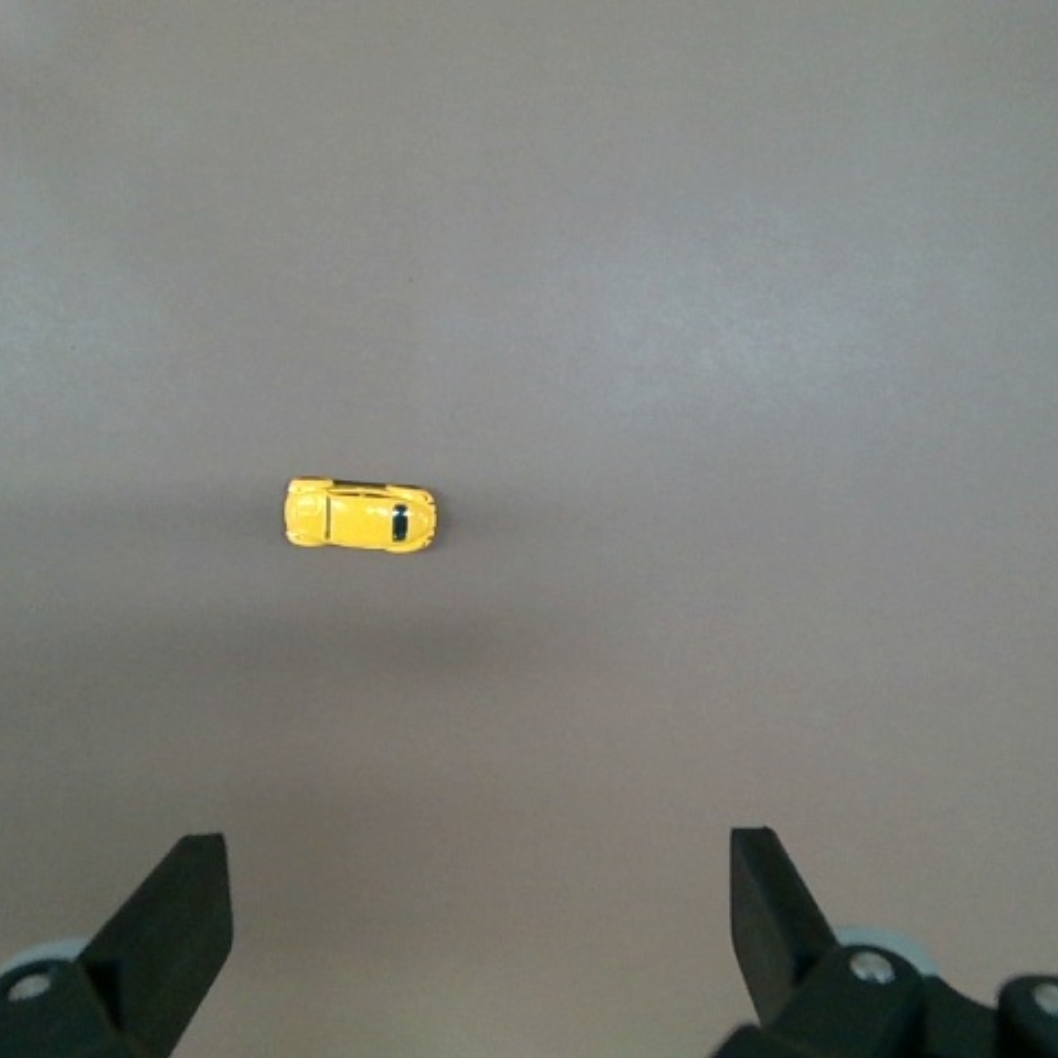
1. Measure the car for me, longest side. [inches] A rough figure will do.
4
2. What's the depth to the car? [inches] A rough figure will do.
23
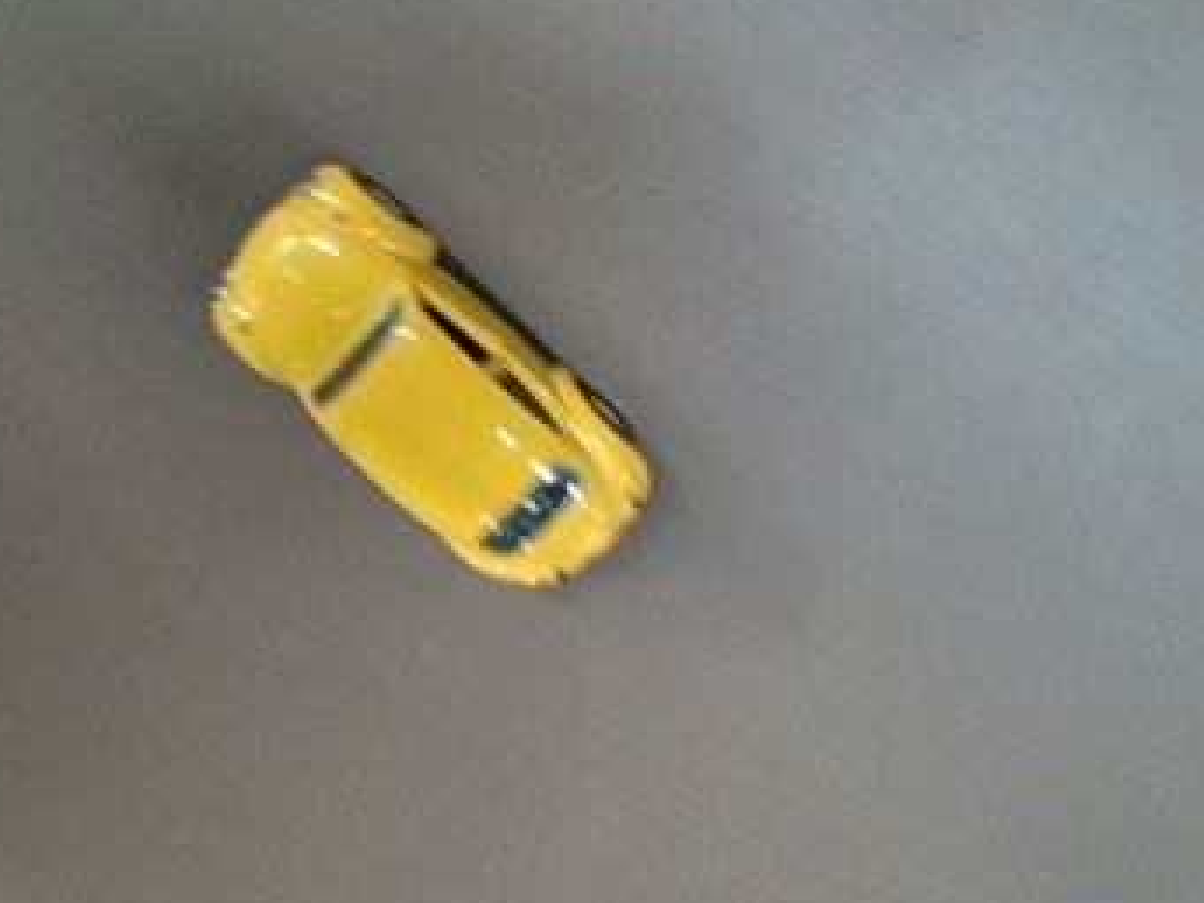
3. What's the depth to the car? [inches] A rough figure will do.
11
